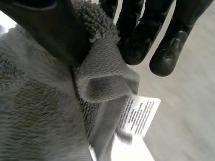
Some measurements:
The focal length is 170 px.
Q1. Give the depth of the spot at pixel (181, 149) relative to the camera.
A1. roughly 0.528 meters

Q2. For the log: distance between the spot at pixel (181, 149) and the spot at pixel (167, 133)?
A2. roughly 0.060 meters

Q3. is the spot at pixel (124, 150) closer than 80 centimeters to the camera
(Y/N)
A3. Y

